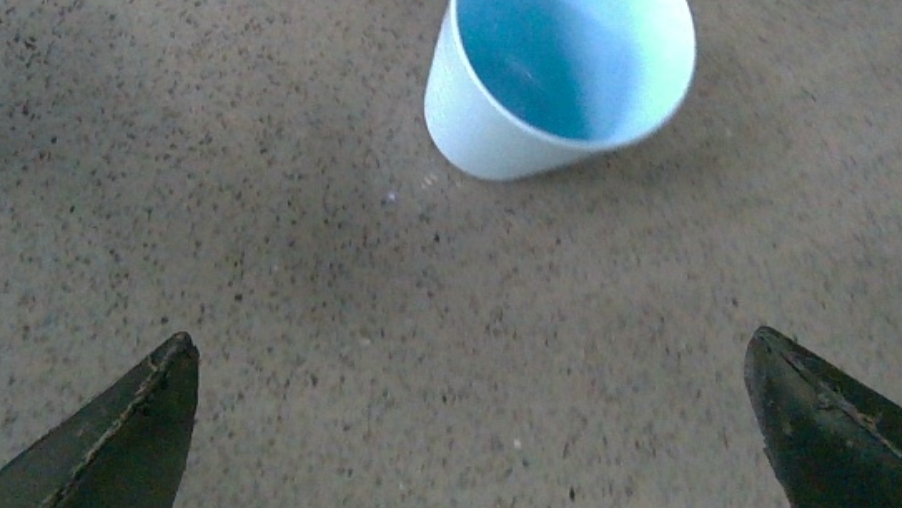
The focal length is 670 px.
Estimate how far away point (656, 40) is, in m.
0.209
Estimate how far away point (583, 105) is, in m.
0.245
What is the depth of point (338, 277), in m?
0.243
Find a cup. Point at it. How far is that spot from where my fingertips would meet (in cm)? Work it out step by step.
Where the fingertips would meet: at (466, 348), depth ≈ 10.0 cm
Cup: at (564, 59), depth ≈ 24.8 cm
Forward = object depth − fingertip depth = 24.8 − 10.0 = 14.8 cm
Right of the fingertips ≈ 4.8 cm
Down from the fingertips ≈ -7.5 cm
Total distance = √(forward² + right² + down²) = √(14.8² + 4.8² + (-7.5)²) = 17.3 cm
